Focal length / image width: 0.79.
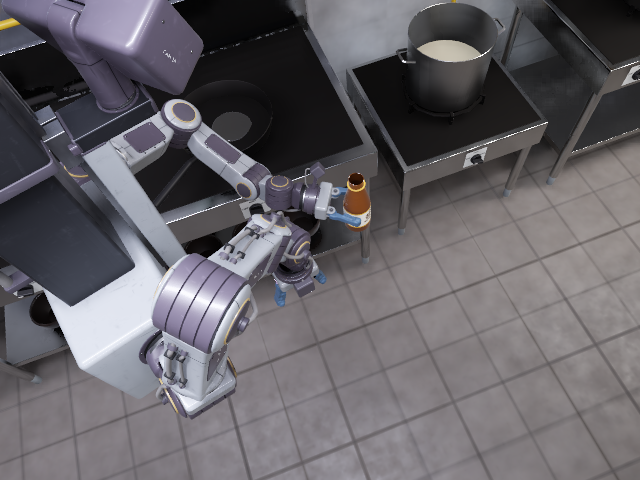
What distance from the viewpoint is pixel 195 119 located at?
109.6cm

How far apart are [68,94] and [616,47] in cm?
188.4

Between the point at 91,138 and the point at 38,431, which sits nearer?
the point at 91,138

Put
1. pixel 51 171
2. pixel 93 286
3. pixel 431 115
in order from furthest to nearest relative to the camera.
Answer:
pixel 431 115 > pixel 93 286 > pixel 51 171

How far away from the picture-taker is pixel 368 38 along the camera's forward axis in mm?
2121

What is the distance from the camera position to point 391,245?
2238 millimetres

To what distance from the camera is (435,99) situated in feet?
5.975

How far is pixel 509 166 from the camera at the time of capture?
7.833 ft

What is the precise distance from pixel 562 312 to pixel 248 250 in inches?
70.18

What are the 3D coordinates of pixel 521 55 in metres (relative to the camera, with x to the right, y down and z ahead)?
(1.014, -0.929, 2.552)

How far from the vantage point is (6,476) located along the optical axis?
1.904m

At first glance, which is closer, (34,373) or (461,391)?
(461,391)

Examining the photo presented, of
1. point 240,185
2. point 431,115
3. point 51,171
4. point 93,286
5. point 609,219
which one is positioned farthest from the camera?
point 609,219

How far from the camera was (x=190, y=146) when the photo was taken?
1122 millimetres

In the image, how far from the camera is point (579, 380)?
1.898m

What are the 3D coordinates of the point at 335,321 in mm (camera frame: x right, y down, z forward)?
(64, 336, 2090)

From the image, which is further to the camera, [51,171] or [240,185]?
[240,185]

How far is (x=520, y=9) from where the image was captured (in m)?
2.047

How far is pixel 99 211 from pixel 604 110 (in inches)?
88.55

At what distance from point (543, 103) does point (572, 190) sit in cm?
41.6

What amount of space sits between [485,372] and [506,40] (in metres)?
1.428

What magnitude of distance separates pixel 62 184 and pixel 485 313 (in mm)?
1799

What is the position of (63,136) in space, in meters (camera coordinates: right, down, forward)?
(-0.284, -0.115, 0.561)
